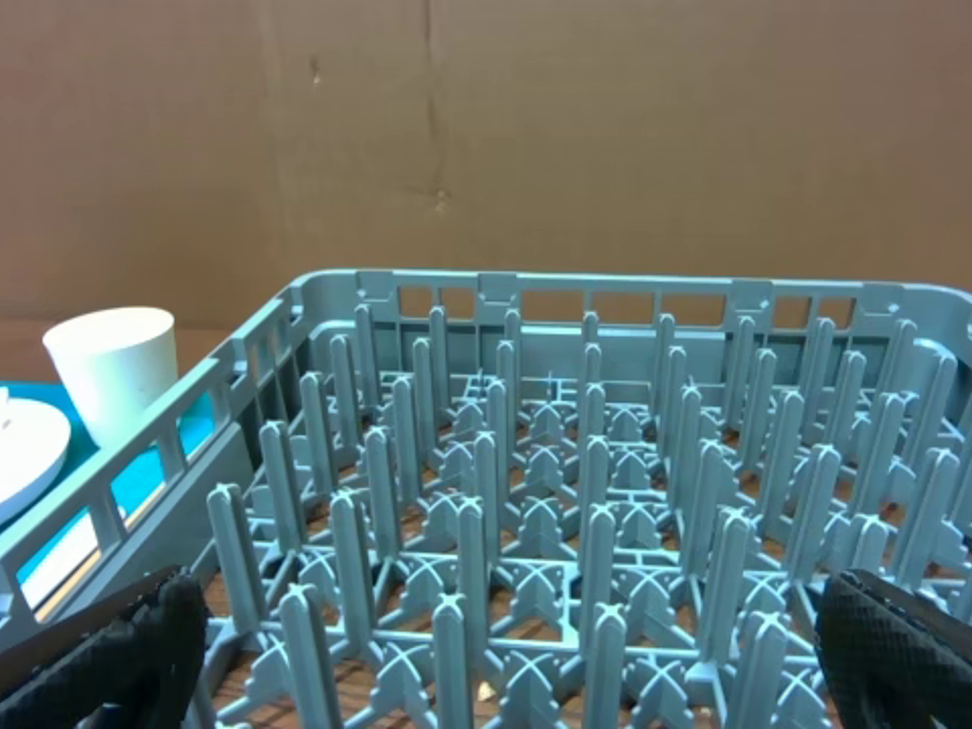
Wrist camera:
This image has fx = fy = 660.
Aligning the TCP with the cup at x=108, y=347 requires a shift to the left.
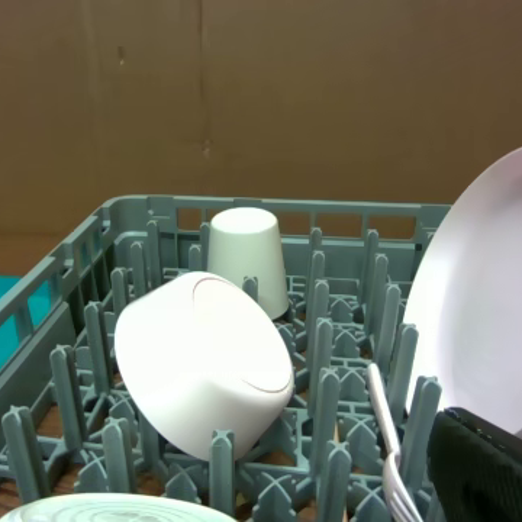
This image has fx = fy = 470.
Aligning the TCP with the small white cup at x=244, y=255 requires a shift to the right.
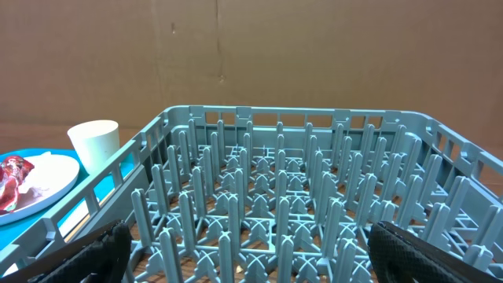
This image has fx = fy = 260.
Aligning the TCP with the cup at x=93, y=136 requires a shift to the left.
